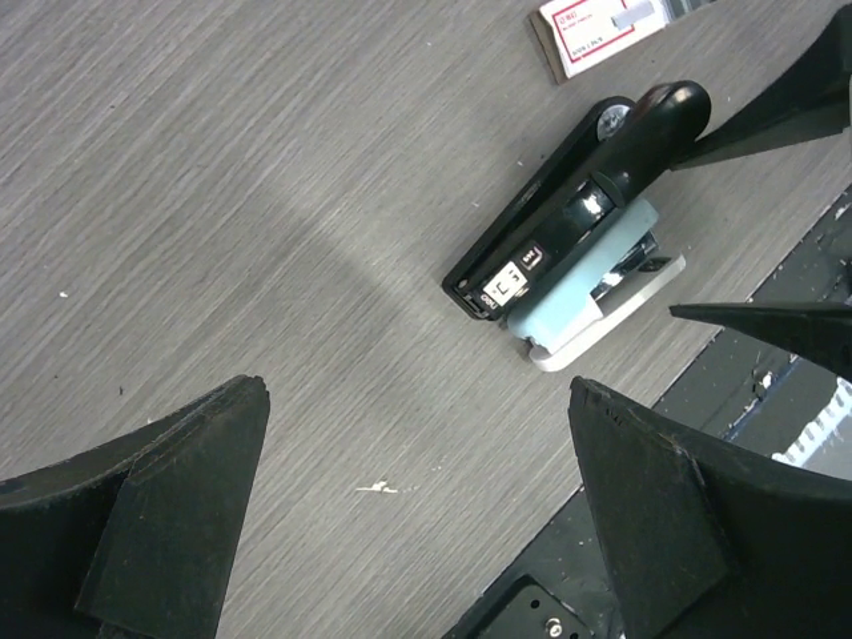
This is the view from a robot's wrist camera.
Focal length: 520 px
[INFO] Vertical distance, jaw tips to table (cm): 13.6
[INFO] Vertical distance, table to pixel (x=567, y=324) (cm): 2.7
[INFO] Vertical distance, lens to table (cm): 27.8
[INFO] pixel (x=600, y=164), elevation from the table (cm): 5.6
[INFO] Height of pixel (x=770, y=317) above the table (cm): 10.0
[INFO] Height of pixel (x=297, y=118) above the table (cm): 0.0
